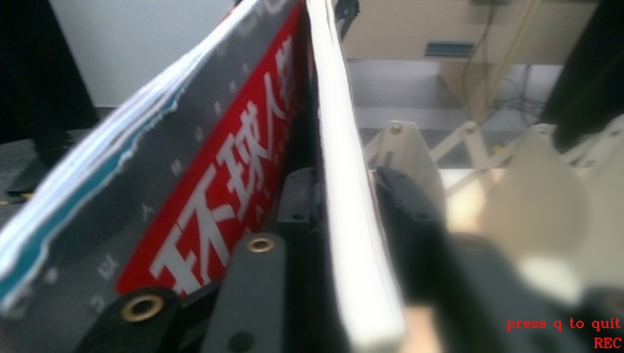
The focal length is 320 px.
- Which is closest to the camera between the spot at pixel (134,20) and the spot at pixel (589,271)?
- Between the spot at pixel (134,20) and the spot at pixel (589,271), the lens is nearest to the spot at pixel (589,271).
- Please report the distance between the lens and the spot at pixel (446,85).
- Along the camera's viewing axis, the spot at pixel (446,85) is 1.97 m out.
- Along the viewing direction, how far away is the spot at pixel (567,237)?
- The image puts the spot at pixel (567,237) at a depth of 0.25 m.
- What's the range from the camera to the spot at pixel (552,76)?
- The spot at pixel (552,76) sits 1.77 m from the camera.
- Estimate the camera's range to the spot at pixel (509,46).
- In this image, the depth of the spot at pixel (509,46) is roughly 1.42 m.
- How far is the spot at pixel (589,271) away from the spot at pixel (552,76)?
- As the crow flies, the spot at pixel (589,271) to the spot at pixel (552,76) is 1.91 m.
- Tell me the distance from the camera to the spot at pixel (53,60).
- The distance between the camera and the spot at pixel (53,60) comes out to 1.20 m.
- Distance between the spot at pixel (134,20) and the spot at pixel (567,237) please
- The distance from the spot at pixel (134,20) to the spot at pixel (567,237) is 1.53 m.
